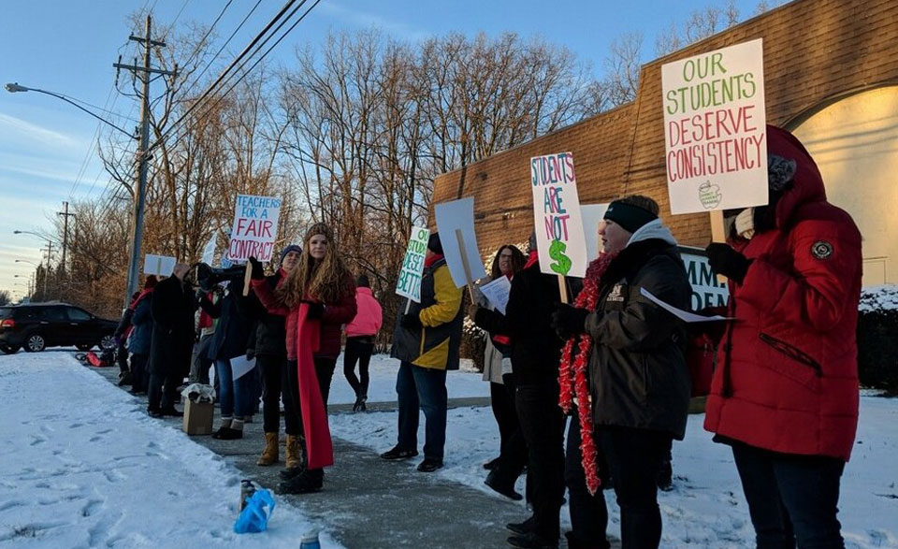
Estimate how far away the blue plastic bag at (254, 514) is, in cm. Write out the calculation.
Endpoints: (264, 488), (247, 533)
True size ≈ 26.5 cm
Size in pixels = √((264 − 247)² + (533 − 488)²) = 48 px
Focal length ≈ 710 px
Distance from the camera = focal length × true size / size in pixels = 710 × 26.5 / 48 = 392.0 cm
